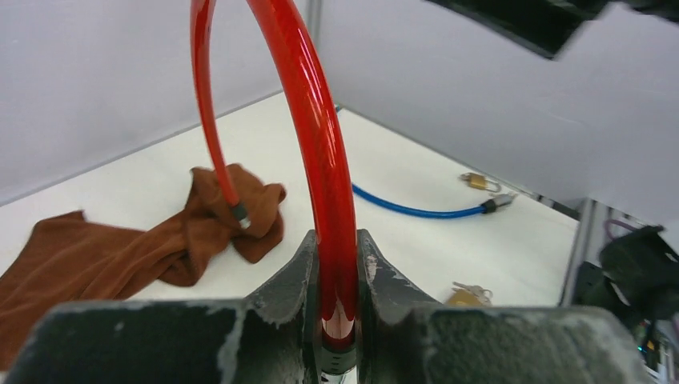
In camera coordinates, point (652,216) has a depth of 647 mm.
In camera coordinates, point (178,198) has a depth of 547 mm.
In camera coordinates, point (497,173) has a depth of 777 mm.
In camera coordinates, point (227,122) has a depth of 724 mm.
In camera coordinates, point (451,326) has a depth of 34 mm.
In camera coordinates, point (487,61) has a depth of 680 mm.
